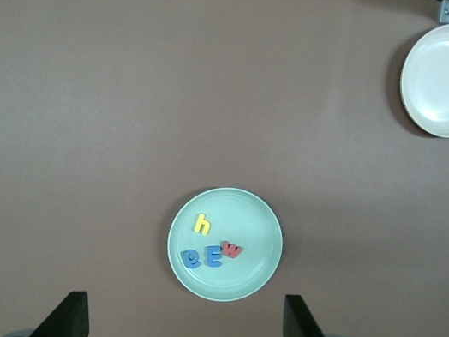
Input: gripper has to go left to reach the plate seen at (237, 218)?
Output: No
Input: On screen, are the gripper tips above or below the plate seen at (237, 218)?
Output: Below
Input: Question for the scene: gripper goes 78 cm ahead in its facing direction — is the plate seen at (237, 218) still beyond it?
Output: No
